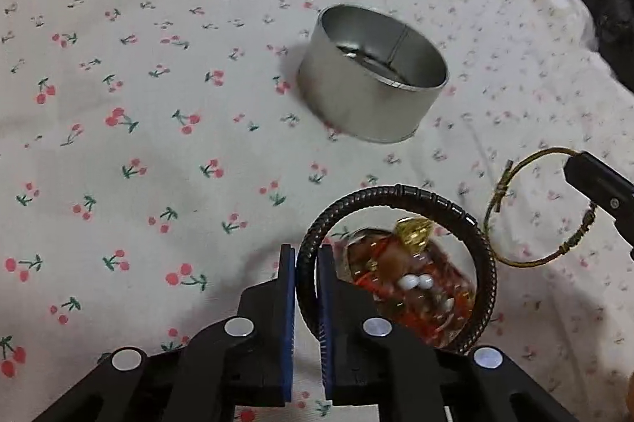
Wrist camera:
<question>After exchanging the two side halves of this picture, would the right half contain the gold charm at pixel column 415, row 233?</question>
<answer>no</answer>
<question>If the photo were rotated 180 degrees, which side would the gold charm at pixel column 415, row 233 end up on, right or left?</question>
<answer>left</answer>
